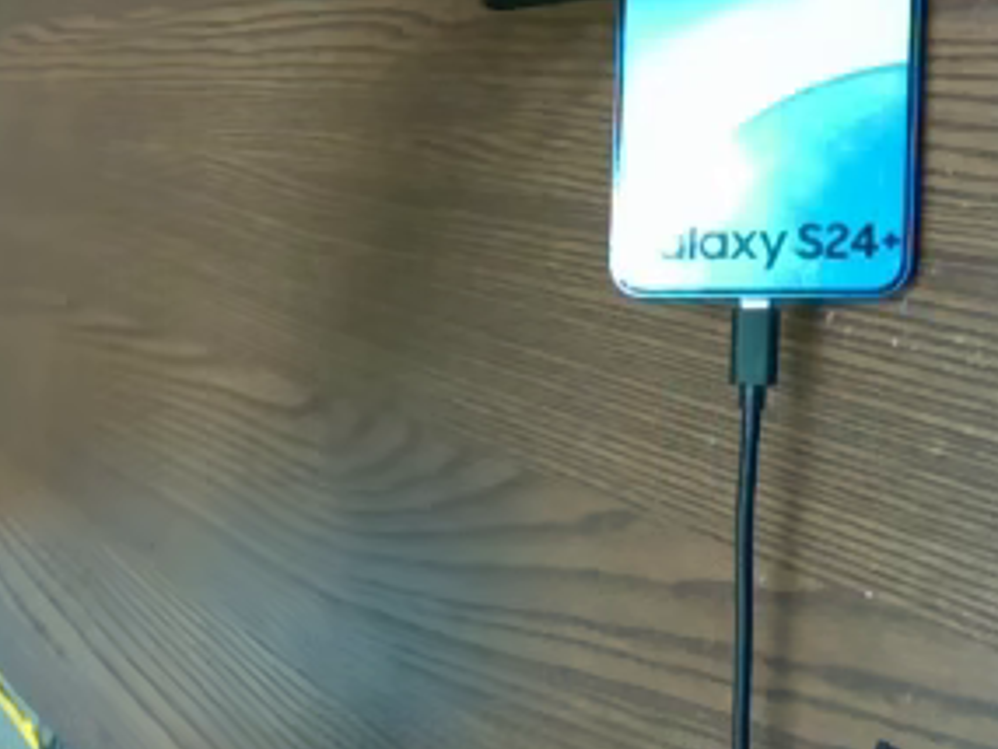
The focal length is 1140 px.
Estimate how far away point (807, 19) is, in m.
0.290
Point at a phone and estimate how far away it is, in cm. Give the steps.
Location: (772, 5)
Edge pixels: (622, 51), (920, 59)
Span in the image = sqrt((920 - 622)**2 + (59 - 51)**2) = 298 px
Actual span ~ 7.7 cm
Distance from the camera = focal length * actual span / span in the image = 1140 * 7.7 / 298 = 29.5 cm
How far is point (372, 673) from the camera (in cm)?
45.2
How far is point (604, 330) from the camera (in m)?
0.361
